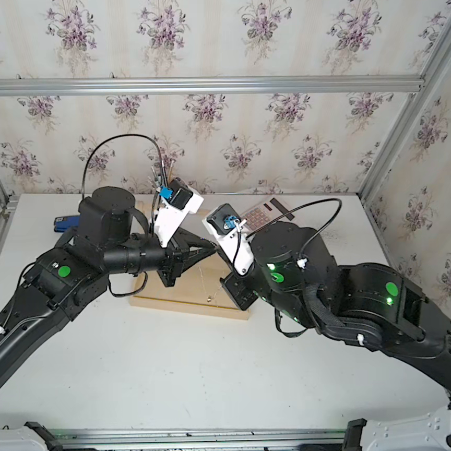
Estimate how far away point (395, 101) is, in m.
1.03
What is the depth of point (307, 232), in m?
0.39
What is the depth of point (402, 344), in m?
0.38
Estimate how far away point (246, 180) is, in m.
1.24
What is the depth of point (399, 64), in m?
0.96
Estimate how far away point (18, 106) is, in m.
1.02
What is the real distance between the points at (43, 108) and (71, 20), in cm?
24.9
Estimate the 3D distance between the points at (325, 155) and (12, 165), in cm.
96.1
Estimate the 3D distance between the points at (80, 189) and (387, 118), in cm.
93.2
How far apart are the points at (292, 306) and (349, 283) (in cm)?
6.6
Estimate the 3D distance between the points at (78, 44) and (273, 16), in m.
0.46
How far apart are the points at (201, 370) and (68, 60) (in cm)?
80.9
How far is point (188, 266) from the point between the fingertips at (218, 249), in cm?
5.8
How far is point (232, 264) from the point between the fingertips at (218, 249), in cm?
8.5
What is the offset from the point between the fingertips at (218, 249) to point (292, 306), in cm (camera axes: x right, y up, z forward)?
6.2, -5.6, -17.4
